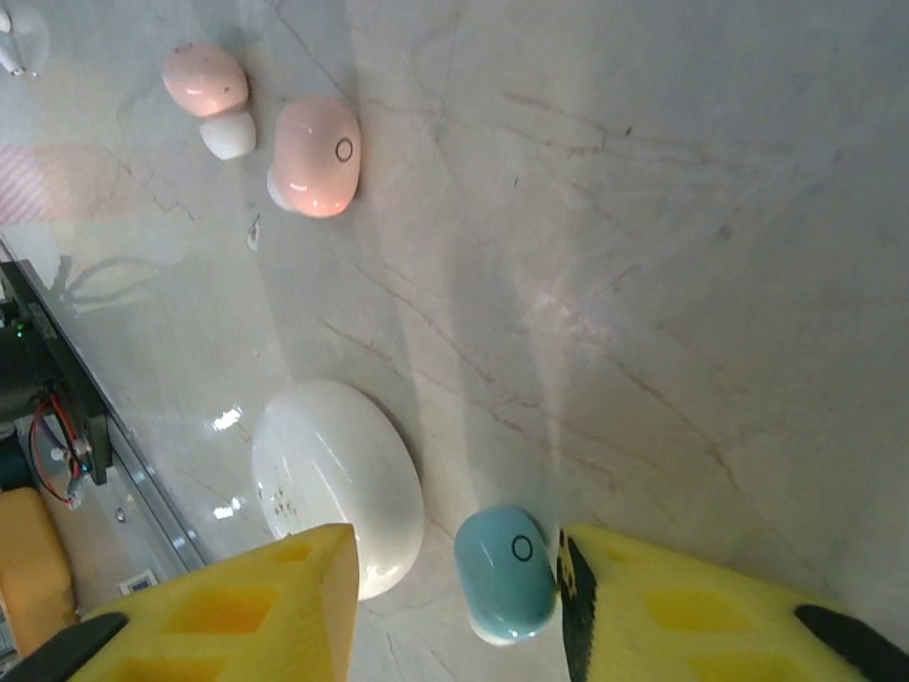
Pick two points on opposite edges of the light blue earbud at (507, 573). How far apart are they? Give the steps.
True span: about 1.6 cm
Opposite edges: (462, 586), (549, 562)
Span in the image = sqrt((549 - 462)^2 + (586 - 562)^2) = 90 px
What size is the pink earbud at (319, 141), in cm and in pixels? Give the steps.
True span: about 2.1 cm
Opposite edges: (307, 214), (327, 97)
Span in the image = sqrt((327 - 307)^2 + (214 - 97)^2) = 119 px
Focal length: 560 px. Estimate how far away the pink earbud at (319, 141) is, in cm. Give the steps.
Depth = focal length * true span / span in the image = 560 * 2.1 / 119 = 9.9 cm
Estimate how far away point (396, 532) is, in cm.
11.0
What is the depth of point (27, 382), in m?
0.36
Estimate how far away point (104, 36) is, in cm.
18.2
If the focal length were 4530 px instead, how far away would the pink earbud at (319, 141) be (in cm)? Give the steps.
Depth = focal length * true span / span in the image = 4530 * 2.1 / 119 = 79.9 cm
